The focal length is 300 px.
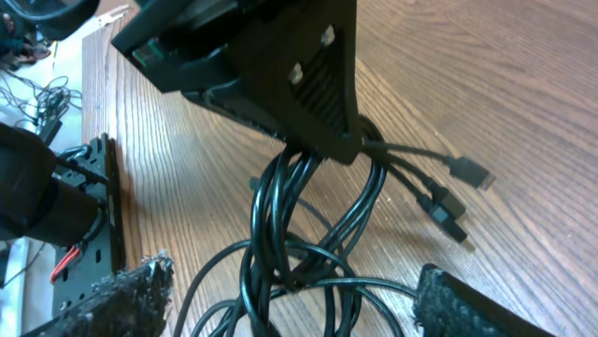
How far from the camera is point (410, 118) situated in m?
0.332

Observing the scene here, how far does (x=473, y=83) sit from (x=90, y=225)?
1.479ft

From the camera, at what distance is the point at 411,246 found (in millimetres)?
265

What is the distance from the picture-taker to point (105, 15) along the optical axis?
0.686 m

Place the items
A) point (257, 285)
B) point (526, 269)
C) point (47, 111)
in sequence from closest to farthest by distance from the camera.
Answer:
1. point (257, 285)
2. point (526, 269)
3. point (47, 111)

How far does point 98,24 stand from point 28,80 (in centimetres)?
256.6

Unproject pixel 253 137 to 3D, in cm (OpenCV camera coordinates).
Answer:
(-5.4, -3.8, 38.3)

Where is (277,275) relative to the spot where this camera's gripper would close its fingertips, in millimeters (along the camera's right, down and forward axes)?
(-9, 15, 45)

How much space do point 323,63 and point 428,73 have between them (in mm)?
289

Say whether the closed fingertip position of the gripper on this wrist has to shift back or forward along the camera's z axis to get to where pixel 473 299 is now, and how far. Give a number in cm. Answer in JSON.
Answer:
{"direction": "back", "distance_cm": 2.5}

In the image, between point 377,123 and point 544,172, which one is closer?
point 544,172

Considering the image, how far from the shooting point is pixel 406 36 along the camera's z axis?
0.397 metres

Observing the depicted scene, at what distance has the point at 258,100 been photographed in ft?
0.297

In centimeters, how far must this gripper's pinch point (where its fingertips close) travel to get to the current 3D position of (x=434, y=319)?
4.1

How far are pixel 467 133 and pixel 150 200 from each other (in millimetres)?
370

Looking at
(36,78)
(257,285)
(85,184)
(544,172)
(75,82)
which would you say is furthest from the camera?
(36,78)

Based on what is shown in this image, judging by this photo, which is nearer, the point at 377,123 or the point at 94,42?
the point at 377,123

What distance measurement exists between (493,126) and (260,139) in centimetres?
25.4

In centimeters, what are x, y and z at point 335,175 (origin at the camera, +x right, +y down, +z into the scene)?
(4.2, 0.9, 32.2)

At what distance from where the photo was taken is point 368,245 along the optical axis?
27.6 cm

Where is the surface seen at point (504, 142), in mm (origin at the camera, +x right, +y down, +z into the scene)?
(199, -23, 289)

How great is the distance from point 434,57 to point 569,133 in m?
0.160

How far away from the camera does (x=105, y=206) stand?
0.354 meters

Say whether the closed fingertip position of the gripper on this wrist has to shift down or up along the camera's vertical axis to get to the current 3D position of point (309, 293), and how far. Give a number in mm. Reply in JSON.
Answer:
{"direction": "down", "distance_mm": 77}

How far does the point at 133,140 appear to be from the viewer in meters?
0.448

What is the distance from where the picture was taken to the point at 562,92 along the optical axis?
0.298 meters

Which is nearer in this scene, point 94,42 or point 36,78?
point 94,42
